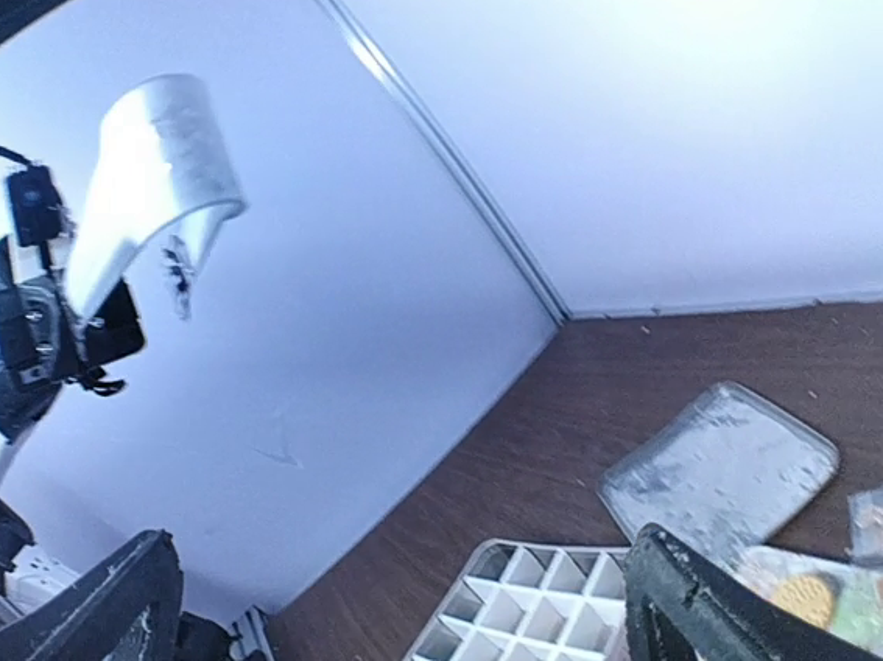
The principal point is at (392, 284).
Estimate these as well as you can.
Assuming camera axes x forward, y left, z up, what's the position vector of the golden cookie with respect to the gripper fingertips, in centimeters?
(13.9, -27.2, -15.4)
